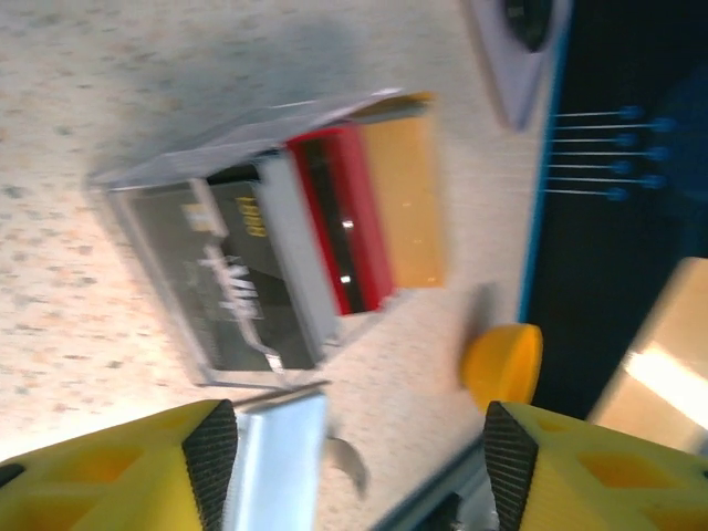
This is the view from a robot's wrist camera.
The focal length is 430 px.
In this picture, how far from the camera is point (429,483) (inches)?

17.7

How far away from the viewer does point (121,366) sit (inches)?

6.9

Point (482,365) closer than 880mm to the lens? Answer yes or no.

yes

